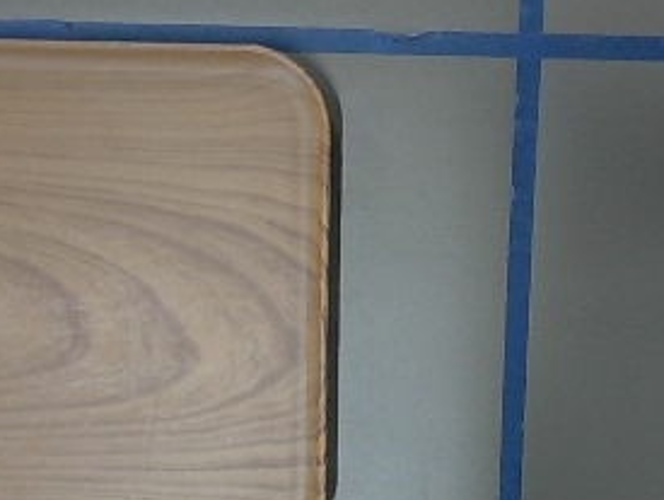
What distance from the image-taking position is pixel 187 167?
0.483 metres

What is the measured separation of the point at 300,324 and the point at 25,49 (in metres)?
0.161

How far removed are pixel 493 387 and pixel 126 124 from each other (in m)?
0.191

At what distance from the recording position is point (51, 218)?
19.30 inches

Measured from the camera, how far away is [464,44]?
46.9cm

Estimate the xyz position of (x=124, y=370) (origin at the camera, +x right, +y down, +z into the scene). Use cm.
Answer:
(-9.0, 5.3, 49.3)

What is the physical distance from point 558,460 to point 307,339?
122 millimetres

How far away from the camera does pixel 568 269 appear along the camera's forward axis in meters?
0.472

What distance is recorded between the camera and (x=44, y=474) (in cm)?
50.0

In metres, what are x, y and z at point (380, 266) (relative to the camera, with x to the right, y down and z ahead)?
(0.021, 0.007, 0.480)

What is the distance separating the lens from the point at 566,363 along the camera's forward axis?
1.560ft

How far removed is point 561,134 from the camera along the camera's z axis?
0.468 metres

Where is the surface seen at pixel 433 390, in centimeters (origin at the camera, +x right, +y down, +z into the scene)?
(4.4, 6.1, 48.2)

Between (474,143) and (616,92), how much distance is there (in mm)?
63

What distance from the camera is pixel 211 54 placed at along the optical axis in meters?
0.478

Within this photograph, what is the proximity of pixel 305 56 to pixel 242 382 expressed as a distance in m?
0.141

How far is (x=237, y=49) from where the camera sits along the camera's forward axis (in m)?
0.476

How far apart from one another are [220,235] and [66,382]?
0.095m
